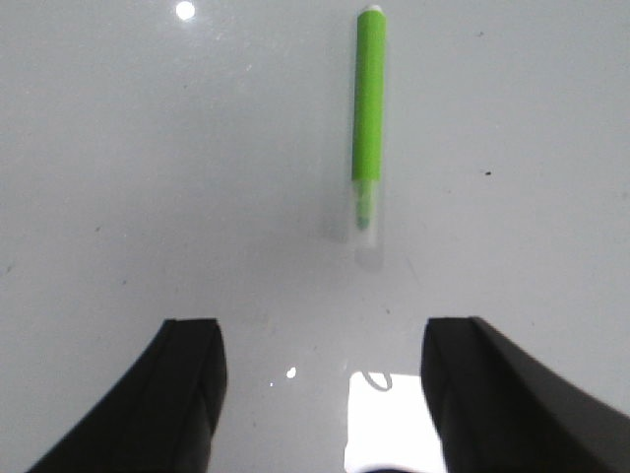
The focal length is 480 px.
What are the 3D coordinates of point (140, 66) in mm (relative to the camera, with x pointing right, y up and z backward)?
(-99, 92, -283)

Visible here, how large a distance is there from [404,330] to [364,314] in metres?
0.023

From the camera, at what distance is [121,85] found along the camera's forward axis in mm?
282

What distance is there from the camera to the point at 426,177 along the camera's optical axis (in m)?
0.275

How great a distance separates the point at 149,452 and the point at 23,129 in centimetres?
26.4

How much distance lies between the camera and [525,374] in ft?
0.281

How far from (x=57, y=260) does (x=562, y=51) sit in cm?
31.0

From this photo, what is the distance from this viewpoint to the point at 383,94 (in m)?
0.281

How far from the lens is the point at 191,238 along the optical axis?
10.71 inches

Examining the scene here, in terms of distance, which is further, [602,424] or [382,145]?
[382,145]

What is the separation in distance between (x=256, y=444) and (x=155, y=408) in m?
0.196

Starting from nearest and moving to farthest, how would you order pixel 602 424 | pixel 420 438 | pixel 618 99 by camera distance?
pixel 602 424
pixel 420 438
pixel 618 99

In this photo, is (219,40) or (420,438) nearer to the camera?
(420,438)

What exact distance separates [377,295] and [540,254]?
93 millimetres

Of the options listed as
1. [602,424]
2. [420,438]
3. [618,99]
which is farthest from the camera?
[618,99]

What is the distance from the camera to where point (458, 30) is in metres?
0.285

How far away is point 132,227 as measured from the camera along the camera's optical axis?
273 millimetres

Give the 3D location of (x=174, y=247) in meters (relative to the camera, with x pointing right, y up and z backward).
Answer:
(-0.077, -0.013, -0.271)

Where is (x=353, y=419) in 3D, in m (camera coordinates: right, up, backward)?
(0.022, -0.104, -0.260)

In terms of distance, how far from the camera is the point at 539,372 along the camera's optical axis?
8.6cm

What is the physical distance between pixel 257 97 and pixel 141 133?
70 mm

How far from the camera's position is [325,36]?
28.5 centimetres
